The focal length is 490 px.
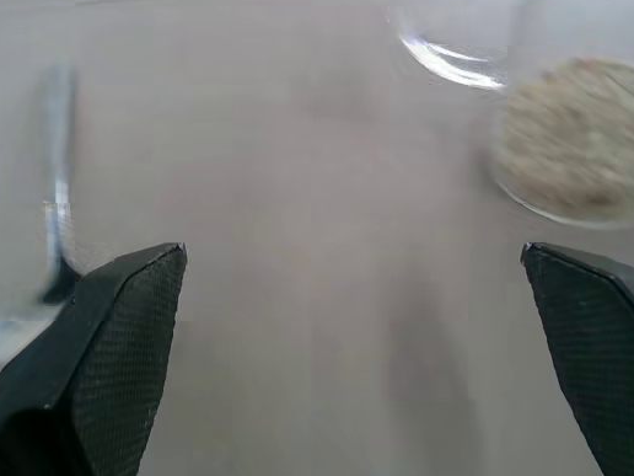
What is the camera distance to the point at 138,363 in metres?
0.076

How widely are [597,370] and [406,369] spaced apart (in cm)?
6.4

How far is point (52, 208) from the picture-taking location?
0.166m

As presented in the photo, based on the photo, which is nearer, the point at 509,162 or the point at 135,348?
the point at 135,348

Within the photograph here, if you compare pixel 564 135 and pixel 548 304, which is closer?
pixel 548 304

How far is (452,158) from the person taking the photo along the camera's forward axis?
0.548 feet

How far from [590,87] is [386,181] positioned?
71 mm

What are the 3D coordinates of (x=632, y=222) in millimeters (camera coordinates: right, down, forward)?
(102, -5, 156)

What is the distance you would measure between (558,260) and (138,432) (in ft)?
0.254

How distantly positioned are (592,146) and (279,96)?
4.29 inches

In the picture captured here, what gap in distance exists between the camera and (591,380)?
0.077 meters

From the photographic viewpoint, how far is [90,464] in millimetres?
60

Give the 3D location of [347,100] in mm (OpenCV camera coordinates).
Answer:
(12, -52, 182)

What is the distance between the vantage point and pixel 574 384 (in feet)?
0.269

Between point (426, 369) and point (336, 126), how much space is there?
92 mm

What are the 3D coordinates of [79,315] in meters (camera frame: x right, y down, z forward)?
(-0.032, 0.011, 0.066)

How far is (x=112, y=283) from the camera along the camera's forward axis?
0.236 ft

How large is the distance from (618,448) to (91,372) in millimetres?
73

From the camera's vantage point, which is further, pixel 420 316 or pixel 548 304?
pixel 420 316

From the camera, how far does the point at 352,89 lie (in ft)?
0.605

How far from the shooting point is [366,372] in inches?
5.32
